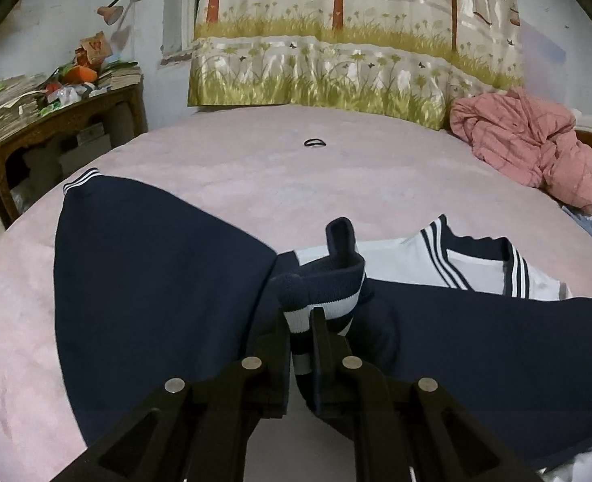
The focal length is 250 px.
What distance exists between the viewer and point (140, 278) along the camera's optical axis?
0.656 ft

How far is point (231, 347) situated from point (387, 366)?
0.361 feet

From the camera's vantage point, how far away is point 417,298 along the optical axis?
7.74 inches

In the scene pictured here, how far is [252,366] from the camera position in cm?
7.3

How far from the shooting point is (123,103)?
3.122 feet

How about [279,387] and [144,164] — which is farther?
[144,164]

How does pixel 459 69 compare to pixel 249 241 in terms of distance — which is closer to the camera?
pixel 249 241

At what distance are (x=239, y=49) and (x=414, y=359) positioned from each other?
1.123m

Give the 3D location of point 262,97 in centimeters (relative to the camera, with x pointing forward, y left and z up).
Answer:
(92.4, 14.4, 60.9)

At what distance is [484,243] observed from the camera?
0.906ft

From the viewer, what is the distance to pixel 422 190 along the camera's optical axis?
38.4 cm

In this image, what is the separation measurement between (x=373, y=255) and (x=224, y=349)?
6.80 inches

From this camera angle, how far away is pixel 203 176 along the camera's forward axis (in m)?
0.391

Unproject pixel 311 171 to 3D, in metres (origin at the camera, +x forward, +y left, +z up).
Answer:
(0.413, -0.027, 0.119)

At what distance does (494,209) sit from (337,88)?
32.47 inches

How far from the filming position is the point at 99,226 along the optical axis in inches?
10.11

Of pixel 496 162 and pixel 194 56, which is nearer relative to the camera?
pixel 496 162

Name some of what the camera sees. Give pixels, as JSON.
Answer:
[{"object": "striped cuff", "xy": [322, 300]}]
